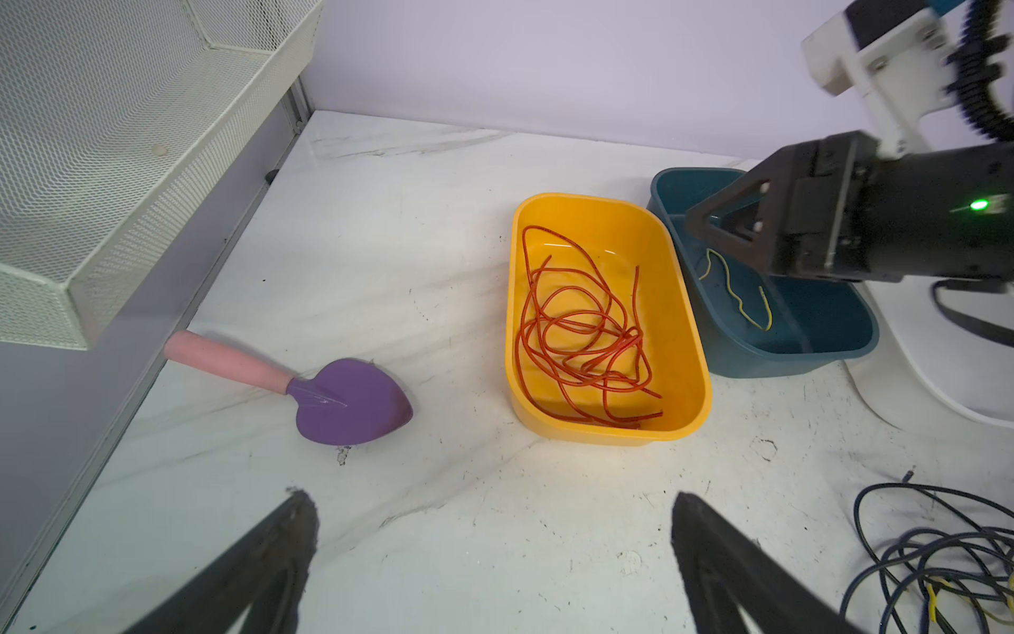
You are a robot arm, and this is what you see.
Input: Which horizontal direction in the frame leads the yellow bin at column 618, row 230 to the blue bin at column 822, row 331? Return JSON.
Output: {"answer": "right"}
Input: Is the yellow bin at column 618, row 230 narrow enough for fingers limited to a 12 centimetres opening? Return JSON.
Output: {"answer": false}
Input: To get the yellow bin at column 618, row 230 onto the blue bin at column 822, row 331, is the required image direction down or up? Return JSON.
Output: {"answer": "down"}
